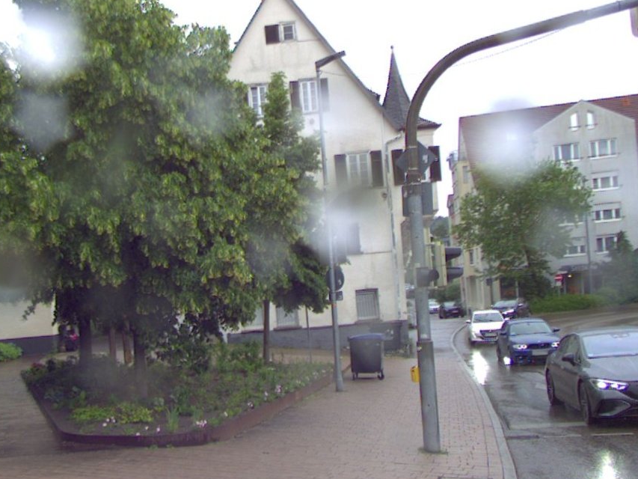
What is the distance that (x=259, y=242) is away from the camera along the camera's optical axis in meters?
12.9

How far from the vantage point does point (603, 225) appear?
6962 cm

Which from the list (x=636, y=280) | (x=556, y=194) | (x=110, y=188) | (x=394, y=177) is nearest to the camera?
(x=110, y=188)

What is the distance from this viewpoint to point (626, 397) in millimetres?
12372

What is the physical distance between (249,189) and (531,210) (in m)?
54.7

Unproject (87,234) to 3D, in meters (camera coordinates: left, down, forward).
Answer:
(3.62, -0.09, 11.24)

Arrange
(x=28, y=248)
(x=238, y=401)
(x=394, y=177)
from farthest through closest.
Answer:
(x=394, y=177), (x=238, y=401), (x=28, y=248)

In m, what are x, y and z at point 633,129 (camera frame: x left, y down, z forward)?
(-26.28, -8.79, 69.93)

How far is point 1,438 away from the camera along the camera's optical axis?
34.2 feet

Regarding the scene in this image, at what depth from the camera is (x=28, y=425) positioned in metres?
11.6

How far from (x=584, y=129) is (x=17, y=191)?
215ft

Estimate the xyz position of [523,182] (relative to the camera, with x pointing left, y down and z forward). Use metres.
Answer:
(-15.68, -4.08, 62.54)

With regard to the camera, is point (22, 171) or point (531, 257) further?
point (531, 257)

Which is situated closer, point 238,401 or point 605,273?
point 238,401

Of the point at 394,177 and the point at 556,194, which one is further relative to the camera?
the point at 556,194

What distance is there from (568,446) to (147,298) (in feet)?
21.1

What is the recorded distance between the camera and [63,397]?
14.1 meters

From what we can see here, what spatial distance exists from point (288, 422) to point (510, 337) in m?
15.4

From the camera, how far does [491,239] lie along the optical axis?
63547mm

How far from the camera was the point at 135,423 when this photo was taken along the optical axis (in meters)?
10.9

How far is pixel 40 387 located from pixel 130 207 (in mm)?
6212

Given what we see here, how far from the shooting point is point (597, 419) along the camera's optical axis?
13.0m

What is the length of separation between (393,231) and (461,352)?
5554 mm
